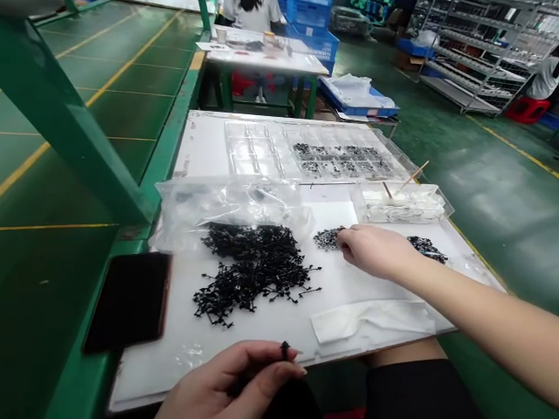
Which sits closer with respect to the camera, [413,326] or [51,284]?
[413,326]

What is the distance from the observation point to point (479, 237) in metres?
1.550

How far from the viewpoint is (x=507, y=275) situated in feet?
4.337

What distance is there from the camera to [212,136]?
0.815 metres

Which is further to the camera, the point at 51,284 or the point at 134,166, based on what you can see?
the point at 134,166

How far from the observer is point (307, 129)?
0.878 meters

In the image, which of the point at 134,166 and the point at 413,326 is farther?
the point at 134,166

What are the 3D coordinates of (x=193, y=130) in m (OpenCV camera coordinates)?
(-0.223, -0.289, 0.838)

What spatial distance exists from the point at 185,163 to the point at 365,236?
20.52 inches

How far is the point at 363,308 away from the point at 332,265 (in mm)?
106

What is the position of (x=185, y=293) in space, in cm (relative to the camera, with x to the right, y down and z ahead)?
(-12.5, 16.0, 43.5)

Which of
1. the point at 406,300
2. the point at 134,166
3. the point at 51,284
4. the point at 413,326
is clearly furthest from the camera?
the point at 134,166

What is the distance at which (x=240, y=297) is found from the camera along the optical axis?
0.423 m

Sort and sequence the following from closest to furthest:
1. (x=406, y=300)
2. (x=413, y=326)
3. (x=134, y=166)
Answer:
1. (x=413, y=326)
2. (x=406, y=300)
3. (x=134, y=166)

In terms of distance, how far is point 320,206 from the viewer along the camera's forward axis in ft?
1.978

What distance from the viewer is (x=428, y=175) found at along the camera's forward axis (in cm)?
205.1

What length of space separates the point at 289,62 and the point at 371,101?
0.519 meters

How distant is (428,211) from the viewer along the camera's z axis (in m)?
0.538

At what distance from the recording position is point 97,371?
14.72 inches

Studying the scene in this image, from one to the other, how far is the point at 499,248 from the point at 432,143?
5.381 ft

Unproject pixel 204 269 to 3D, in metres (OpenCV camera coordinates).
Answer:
(-0.109, 0.124, 0.466)

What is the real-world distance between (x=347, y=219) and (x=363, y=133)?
547 millimetres

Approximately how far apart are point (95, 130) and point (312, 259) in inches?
14.69
